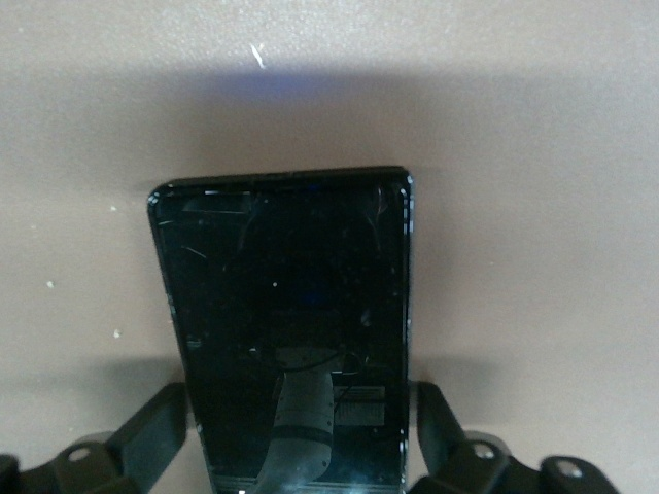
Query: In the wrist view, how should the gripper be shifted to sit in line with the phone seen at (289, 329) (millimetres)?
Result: left by 2 mm; up by 41 mm
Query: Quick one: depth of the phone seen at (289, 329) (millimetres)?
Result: roughly 118 mm
